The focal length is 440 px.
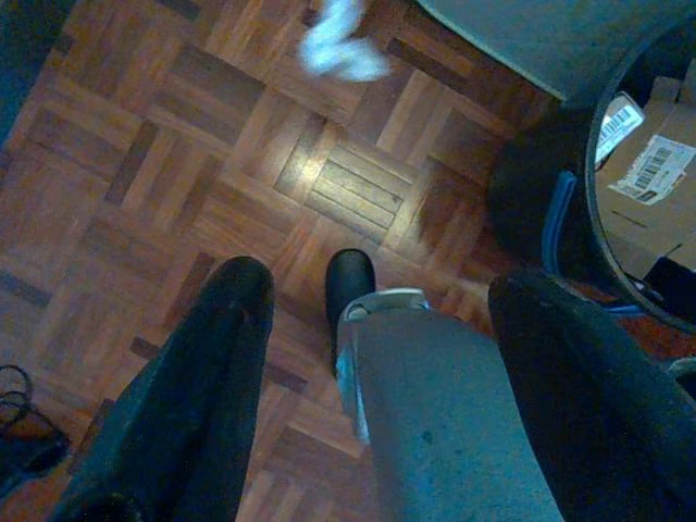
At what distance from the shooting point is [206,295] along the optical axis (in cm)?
8.2

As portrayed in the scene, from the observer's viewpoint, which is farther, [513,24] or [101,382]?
[101,382]

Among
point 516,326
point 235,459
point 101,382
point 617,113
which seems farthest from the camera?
point 101,382

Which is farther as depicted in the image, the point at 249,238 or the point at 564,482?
the point at 249,238

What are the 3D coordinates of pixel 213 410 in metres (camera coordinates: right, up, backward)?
(-0.019, -0.020, -0.060)

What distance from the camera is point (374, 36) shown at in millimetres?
605

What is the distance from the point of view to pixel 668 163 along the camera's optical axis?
472mm

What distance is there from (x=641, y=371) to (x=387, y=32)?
634 millimetres

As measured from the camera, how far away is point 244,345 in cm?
7.4

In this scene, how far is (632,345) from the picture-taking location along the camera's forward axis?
0.228ft

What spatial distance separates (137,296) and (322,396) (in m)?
0.294

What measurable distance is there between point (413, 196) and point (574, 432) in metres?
0.575

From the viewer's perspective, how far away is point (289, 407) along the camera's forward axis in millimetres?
639

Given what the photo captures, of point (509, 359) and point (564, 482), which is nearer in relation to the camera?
point (564, 482)

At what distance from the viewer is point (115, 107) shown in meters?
0.585

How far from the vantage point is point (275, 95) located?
602 mm

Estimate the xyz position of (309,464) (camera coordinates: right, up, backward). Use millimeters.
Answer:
(-61, -301, -649)

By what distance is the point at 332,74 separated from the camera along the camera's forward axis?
1.987 feet

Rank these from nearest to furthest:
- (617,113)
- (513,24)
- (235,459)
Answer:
(235,459), (617,113), (513,24)

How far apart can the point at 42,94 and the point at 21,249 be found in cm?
20.7

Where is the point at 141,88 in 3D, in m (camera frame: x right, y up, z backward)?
(-0.278, 0.228, -0.586)

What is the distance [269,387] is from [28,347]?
330 mm

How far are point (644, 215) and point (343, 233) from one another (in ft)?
1.176
